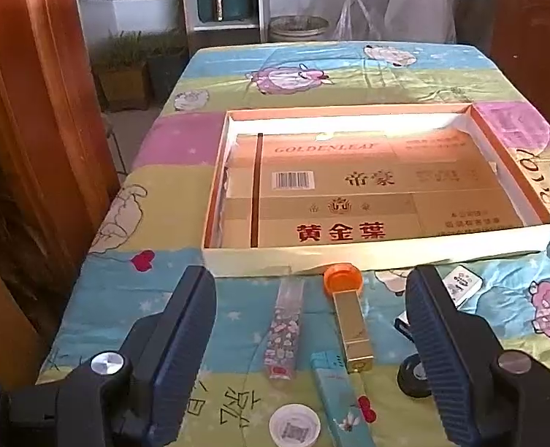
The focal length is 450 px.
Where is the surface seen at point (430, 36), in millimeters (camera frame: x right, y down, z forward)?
(571, -679, 1478)

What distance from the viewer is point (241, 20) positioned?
1.801 m

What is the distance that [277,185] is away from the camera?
43.6 centimetres

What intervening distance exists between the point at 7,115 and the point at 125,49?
1.940m

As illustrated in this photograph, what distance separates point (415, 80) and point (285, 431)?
552mm

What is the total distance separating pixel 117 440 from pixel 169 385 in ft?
0.058

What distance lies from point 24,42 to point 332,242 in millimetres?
304

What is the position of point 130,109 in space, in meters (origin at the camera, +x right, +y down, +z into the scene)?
(-0.701, -0.528, 2.025)

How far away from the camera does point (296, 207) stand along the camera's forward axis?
415 mm

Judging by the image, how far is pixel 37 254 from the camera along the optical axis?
0.329m

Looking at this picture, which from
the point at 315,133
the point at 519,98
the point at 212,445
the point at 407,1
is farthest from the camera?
the point at 407,1

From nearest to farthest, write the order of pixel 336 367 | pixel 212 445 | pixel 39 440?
pixel 39 440 → pixel 212 445 → pixel 336 367

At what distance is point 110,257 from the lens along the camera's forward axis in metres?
0.384

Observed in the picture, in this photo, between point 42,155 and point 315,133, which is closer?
point 42,155

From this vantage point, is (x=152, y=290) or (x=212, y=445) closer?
(x=212, y=445)

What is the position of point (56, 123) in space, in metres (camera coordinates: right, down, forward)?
(-0.191, -0.080, 0.349)

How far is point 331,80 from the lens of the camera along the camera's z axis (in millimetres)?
646

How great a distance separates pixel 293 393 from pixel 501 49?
1.171m

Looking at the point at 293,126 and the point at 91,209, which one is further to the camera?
the point at 293,126

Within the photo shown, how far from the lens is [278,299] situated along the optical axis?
1.070ft

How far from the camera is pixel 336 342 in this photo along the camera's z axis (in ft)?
1.026

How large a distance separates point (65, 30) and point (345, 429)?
374 mm

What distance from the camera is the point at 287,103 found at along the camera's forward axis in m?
0.596
